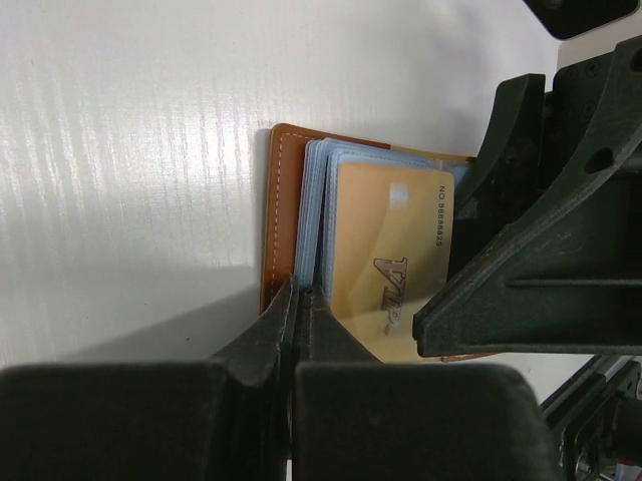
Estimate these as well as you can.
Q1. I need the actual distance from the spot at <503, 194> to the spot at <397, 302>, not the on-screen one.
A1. 0.065 m.

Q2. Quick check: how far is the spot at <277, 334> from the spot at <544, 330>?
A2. 0.098 m.

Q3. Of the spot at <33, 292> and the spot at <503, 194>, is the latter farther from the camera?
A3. Yes.

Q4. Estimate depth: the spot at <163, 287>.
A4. 0.126 m.

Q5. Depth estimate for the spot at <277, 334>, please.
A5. 0.095 m.

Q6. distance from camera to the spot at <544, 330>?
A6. 0.136 m.

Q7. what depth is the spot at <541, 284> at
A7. 0.130 m.

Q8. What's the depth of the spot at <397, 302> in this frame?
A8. 0.159 m.

